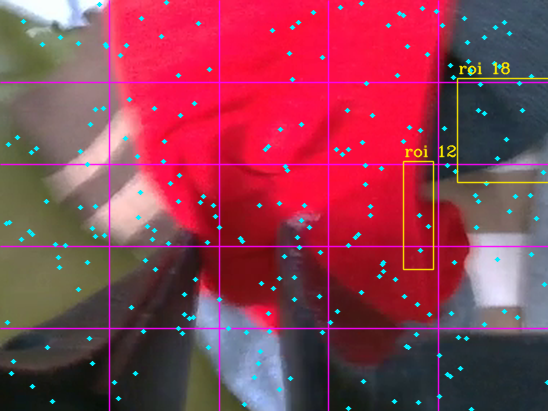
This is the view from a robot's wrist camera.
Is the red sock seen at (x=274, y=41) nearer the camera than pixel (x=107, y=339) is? no
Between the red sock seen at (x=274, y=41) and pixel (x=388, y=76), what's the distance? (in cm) 2.6 cm
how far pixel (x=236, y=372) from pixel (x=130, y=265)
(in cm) 5.1 cm
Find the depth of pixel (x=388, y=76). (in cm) 12.1 cm
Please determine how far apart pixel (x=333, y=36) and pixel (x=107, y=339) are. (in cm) 7.7 cm
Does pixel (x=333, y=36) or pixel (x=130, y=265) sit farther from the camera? pixel (x=130, y=265)
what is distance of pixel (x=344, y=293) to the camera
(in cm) 9.8 cm
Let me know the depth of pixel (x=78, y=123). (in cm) 17.6 cm
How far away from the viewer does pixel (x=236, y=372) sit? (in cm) 18.1 cm
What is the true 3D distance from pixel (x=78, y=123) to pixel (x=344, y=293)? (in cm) 11.5 cm
